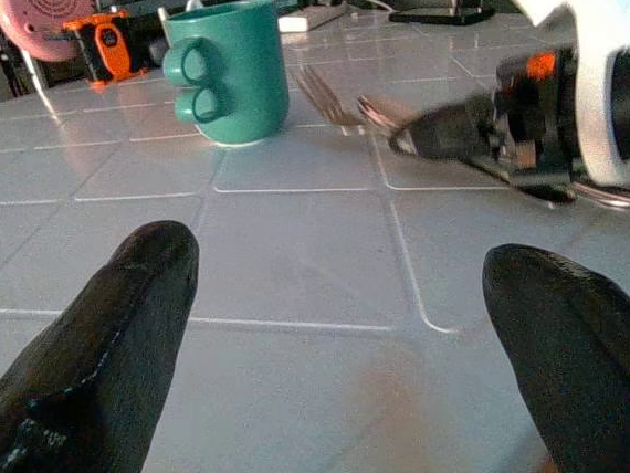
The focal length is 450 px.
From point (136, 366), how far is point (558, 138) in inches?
7.27

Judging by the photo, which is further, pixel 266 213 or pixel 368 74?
pixel 368 74

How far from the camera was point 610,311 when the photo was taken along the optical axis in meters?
0.07

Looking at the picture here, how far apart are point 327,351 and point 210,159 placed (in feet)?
0.67

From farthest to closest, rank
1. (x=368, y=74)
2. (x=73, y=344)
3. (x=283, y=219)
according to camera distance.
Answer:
(x=368, y=74)
(x=283, y=219)
(x=73, y=344)

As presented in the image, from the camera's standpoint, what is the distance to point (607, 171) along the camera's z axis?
0.18 meters

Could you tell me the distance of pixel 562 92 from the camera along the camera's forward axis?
0.596 feet

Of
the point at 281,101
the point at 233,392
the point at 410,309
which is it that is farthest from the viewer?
the point at 281,101

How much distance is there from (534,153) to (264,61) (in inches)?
7.41

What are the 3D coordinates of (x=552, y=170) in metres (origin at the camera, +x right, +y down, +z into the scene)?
(0.105, -0.029, 0.197)

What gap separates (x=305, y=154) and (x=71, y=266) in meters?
0.16

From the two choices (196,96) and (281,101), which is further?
(281,101)

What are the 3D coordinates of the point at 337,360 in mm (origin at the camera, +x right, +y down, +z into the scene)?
(8, 44, 160)

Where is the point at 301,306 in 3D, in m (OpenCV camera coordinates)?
(-0.006, 0.029, 0.184)

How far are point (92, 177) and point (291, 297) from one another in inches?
8.70

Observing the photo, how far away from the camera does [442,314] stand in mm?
171

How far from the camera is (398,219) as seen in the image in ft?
0.74

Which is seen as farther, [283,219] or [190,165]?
[190,165]

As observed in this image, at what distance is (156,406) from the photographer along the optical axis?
8.0cm

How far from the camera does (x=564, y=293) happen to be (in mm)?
76

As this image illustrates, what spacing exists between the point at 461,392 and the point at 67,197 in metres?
0.28

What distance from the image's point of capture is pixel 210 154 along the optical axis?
1.087 feet

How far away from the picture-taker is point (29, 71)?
2.030ft
